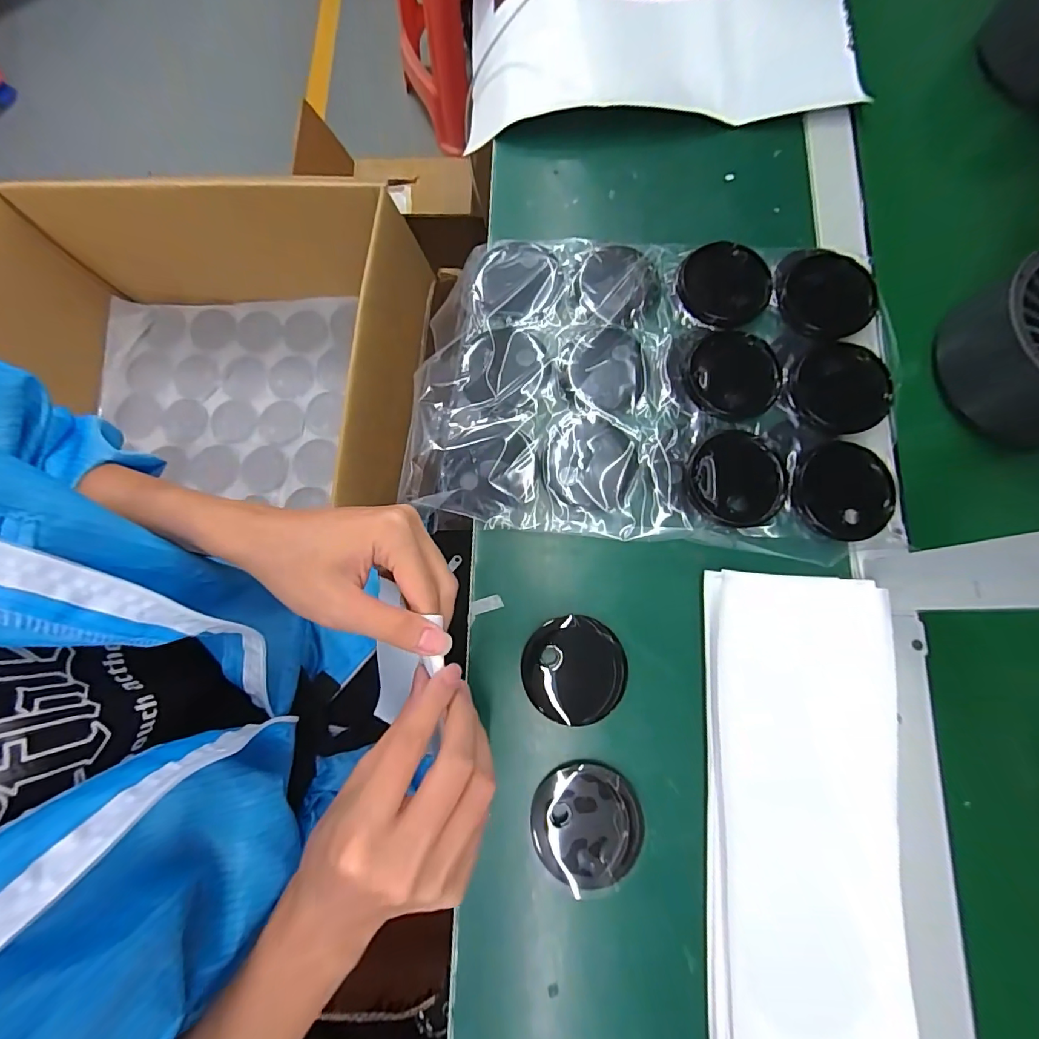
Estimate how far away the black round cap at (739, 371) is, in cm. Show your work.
Edges: (685, 376), (781, 376)
True size ~ 7.9 cm
Apparent size = 781 - 685 = 96 px
Focal length ~ 470 px
Depth = focal length * true size / apparent size = 470 * 7.9 / 96 = 38.7 cm
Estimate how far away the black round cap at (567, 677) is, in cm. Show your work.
Edges: (573, 614), (573, 726)
True size ~ 8.4 cm
Apparent size = 726 - 614 = 112 px
Depth = focal length * true size / apparent size = 470 * 8.4 / 112 = 35.2 cm
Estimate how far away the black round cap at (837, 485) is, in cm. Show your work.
Edges: (791, 491), (896, 491)
True size ~ 8.1 cm
Apparent size = 896 - 791 = 105 px
Depth = focal length * true size / apparent size = 470 * 8.1 / 105 = 36.3 cm
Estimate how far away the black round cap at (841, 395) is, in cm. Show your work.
Edges: (787, 389), (893, 389)
True size ~ 8.5 cm
Apparent size = 893 - 787 = 106 px
Depth = focal length * true size / apparent size = 470 * 8.5 / 106 = 37.7 cm
